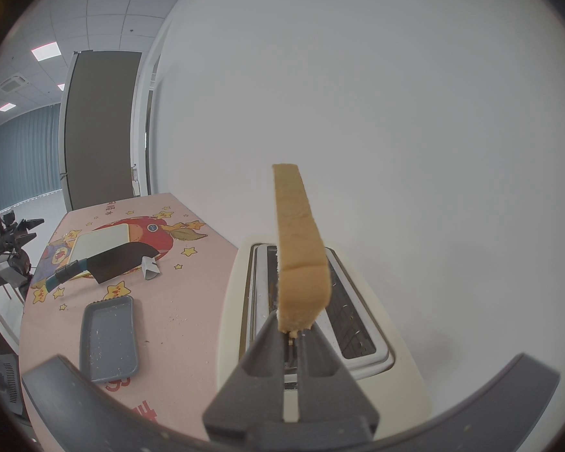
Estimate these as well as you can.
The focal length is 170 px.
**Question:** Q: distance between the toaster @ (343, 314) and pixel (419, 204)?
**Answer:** 15.8 centimetres

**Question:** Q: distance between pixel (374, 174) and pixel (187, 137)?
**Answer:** 66.1 centimetres

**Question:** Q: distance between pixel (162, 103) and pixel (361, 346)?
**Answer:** 135.6 centimetres

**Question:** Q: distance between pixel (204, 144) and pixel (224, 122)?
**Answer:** 12.5 centimetres

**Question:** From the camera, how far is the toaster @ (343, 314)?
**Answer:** 11.2 centimetres

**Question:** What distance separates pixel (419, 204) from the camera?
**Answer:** 16.2 centimetres

